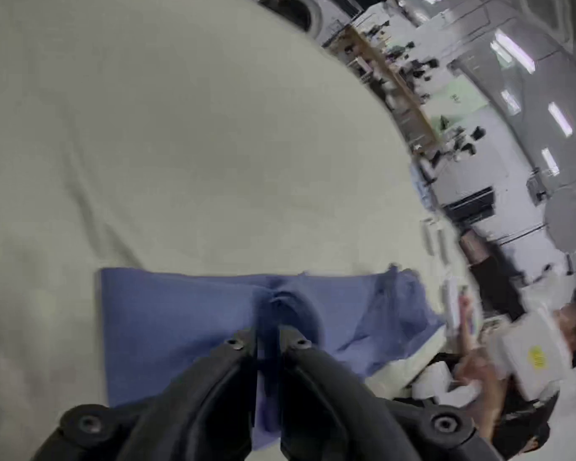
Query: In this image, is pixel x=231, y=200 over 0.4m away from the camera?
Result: nope
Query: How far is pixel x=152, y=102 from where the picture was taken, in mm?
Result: The camera is 181mm from pixel x=152, y=102.
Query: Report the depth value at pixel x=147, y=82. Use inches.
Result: 7.2in, roughly.
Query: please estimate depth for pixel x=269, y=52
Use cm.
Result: About 40.8cm from the camera.
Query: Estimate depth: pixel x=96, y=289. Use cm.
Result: 11.2cm, roughly.
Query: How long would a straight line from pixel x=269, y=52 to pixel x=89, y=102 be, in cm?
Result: 40.2cm
